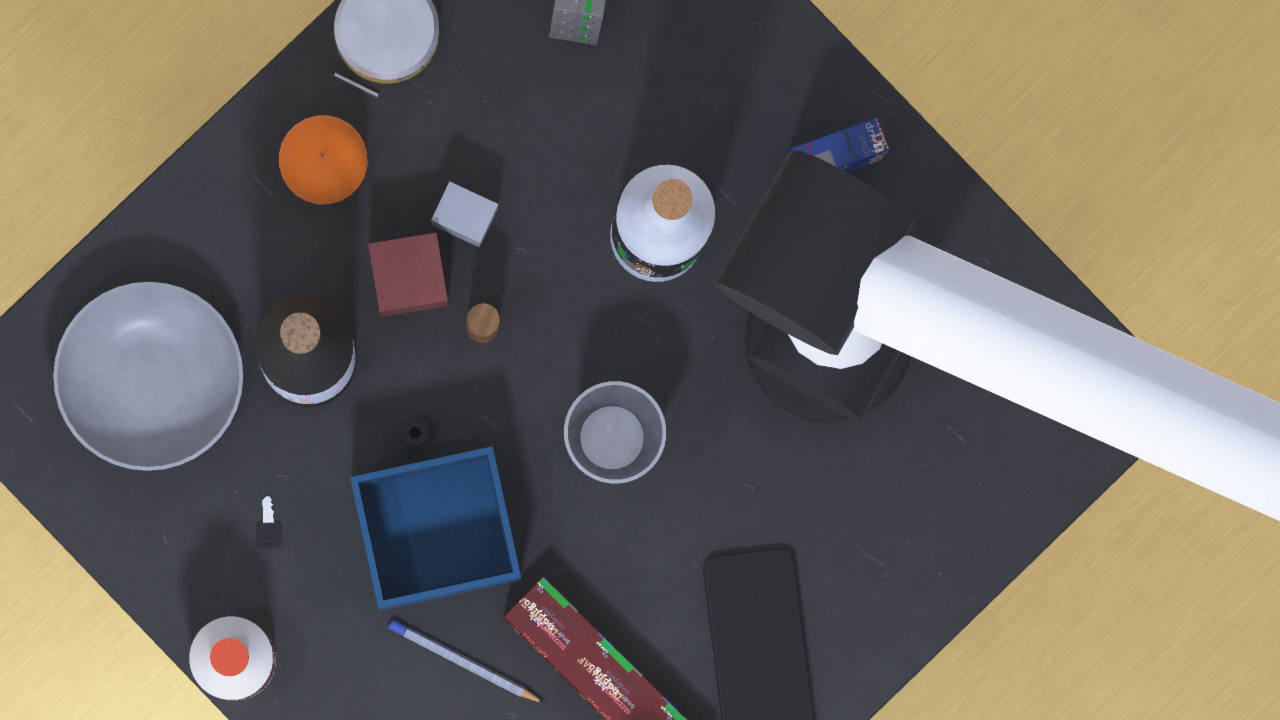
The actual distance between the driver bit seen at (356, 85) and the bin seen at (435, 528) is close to 0.37 m.
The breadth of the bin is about 0.12 m.
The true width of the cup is 0.08 m.
